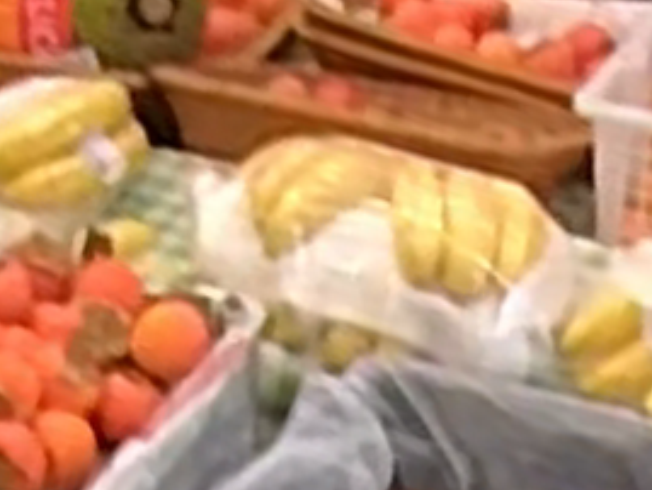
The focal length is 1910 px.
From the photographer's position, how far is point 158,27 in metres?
1.619

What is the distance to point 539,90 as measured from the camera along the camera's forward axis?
1.746 m

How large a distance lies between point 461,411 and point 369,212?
155mm

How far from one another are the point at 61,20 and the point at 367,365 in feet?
1.521

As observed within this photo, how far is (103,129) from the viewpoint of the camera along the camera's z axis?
1.448 meters

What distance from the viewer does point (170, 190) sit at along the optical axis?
1499mm

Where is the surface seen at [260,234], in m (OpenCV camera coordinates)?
(-0.046, -0.008, 1.340)

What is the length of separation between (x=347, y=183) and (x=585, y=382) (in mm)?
224

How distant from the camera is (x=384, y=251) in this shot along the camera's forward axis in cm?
131.5

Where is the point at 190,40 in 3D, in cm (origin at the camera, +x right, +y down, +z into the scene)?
(-11.8, -17.9, 166.1)

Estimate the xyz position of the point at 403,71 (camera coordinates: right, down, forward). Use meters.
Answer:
(0.073, -0.163, 1.802)

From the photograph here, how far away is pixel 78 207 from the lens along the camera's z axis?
1.440 metres

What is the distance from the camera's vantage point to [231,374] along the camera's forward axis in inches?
47.04

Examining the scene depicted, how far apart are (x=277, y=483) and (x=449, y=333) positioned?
0.202m

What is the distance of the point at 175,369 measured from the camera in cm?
119.4

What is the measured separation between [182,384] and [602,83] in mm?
504

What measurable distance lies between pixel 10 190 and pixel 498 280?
14.83 inches

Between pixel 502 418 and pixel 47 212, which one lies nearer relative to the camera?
pixel 502 418

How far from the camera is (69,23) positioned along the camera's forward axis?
1573 millimetres
